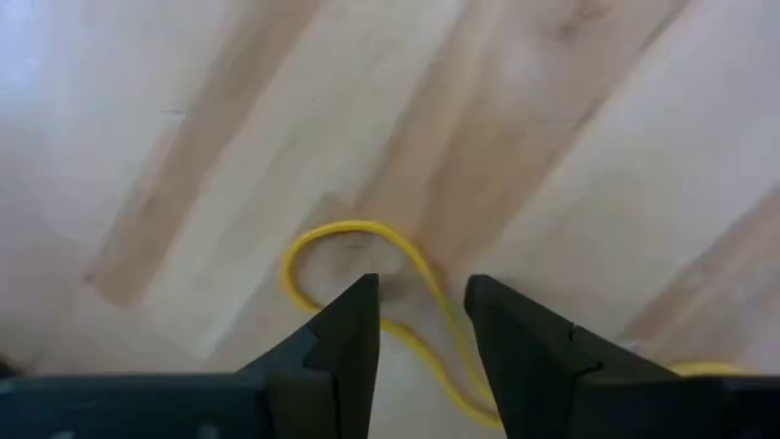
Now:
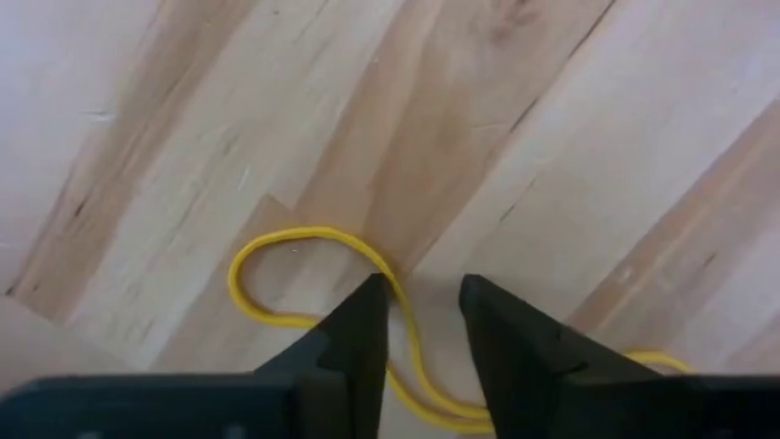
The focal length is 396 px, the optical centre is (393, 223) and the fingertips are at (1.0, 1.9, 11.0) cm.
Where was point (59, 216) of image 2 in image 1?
[129, 212]
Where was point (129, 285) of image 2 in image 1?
[195, 275]
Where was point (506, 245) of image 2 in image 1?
[561, 248]
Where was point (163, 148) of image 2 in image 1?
[230, 146]
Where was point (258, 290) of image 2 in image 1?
[311, 284]
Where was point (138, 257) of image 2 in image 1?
[202, 250]
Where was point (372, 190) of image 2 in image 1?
[429, 190]
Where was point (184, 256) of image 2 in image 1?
[246, 249]
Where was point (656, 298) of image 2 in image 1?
[727, 305]
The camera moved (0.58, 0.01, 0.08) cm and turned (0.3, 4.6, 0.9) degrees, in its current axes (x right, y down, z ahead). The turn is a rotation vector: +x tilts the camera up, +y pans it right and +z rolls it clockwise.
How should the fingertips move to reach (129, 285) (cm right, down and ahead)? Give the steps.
In image 1: (195, 275)
Lens distortion: small
Without the rotation = (195, 275) rotated by (-0.3, -4.6, -0.9) degrees = (154, 283)
Shift in x = 154 - 129 = 25 px
Pixels from centre = 154 - 393 = -239 px
Depth = (focal length * move right - pixels from centre * move ahead) / shift = (396 * 0.58 - (-239) * 0.08) / 25 = (229.68 - (-19.12)) / 25 = 248.8 / 25 = 10.0 cm
Right of the camera = (x - centre x) * depth / focal length = (129 - 393) * 10.0 / 396 = -6.7 cm
Down from the camera = (y - centre y) * depth / focal length = (285 - 223) * 10.0 / 396 = 1.6 cm
From the fingertips = (right, down, depth) - fingertips = (-6.7, 1.6, 10.0) - (1.0, 1.9, 11.0) = (-7.7, -0.3, -1.0) cm
Would closing now pinch that exact spot? no
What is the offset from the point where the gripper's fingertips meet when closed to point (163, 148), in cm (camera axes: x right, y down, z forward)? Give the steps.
In image 1: (230, 146)
Lens distortion: small
Without the rotation = (230, 146) rotated by (-0.3, -4.6, -0.9) degrees = (190, 148)
Shift in x = 190 - 163 = 27 px
Pixels from centre = 190 - 393 = -203 px
Depth = (focal length * move right - pixels from centre * move ahead) / shift = (396 * 0.58 - (-203) * 0.08) / 27 = (229.68 - (-16.24)) / 27 = 245.92 / 27 = 9.1 cm
Right of the camera = (x - centre x) * depth / focal length = (163 - 393) * 9.1 / 396 = -5.3 cm
Down from the camera = (y - centre y) * depth / focal length = (148 - 223) * 9.1 / 396 = -1.7 cm
From the fingertips = (right, down, depth) - fingertips = (-5.3, -1.7, 9.1) - (1.0, 1.9, 11.0) = (-6.3, -3.6, -1.9) cm
Would closing now pinch that exact spot? no
